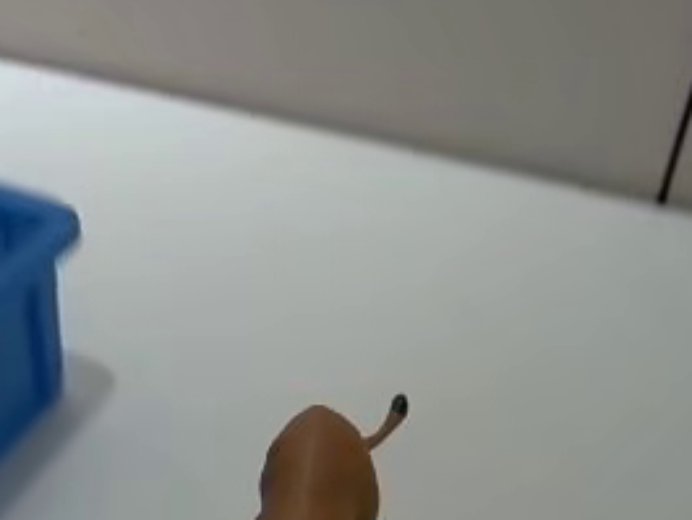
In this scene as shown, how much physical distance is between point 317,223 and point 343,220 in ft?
0.043

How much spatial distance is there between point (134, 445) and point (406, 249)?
17.5 cm

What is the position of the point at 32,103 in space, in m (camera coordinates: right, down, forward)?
(-0.177, -0.088, 0.572)

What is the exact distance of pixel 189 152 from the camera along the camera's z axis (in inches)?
21.23

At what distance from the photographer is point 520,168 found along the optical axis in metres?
0.558

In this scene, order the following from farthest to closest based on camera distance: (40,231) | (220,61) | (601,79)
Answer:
(220,61), (601,79), (40,231)

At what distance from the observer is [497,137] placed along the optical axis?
55.5 cm

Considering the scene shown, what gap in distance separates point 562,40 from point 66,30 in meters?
0.282

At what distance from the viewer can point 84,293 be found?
428 mm

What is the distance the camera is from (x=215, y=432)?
363mm

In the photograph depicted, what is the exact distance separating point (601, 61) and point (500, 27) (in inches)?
2.03

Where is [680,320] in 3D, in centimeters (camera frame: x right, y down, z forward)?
(14.0, 2.6, 44.9)

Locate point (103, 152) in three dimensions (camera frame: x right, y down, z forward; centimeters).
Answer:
(-12.7, -5.6, 53.2)

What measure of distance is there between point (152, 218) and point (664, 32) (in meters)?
0.254

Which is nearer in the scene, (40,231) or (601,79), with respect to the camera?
(40,231)

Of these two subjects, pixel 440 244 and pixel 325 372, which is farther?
pixel 440 244

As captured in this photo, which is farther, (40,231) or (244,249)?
(244,249)

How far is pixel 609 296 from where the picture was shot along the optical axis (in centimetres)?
46.1

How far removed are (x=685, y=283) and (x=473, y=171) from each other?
125mm

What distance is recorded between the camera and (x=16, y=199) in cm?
34.6

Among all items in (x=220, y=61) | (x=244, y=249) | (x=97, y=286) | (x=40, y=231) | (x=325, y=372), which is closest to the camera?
(x=40, y=231)

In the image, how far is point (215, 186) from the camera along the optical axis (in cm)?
51.3

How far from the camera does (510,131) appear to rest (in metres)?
0.551
